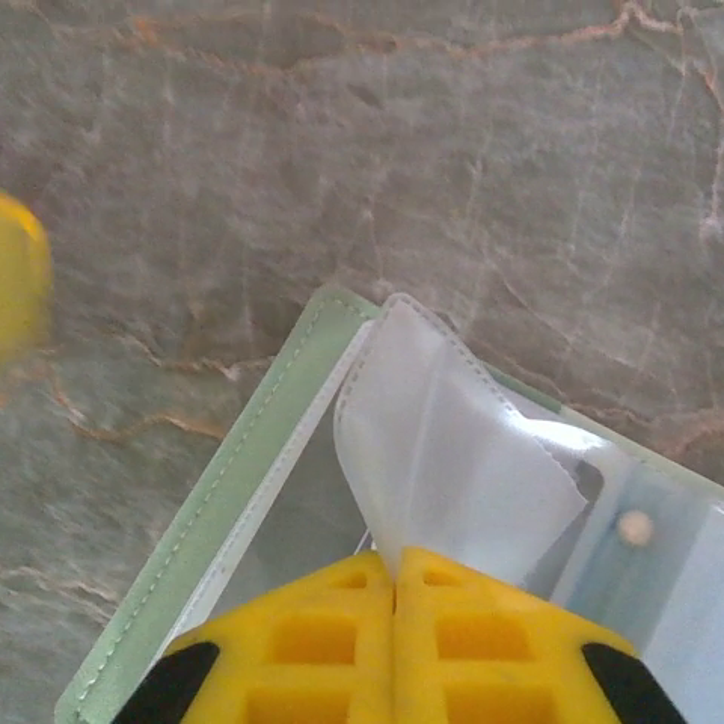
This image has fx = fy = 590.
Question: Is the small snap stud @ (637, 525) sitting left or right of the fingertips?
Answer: right

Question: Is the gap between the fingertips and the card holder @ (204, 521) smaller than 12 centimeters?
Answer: yes

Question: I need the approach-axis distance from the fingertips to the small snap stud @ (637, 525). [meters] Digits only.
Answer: 0.02

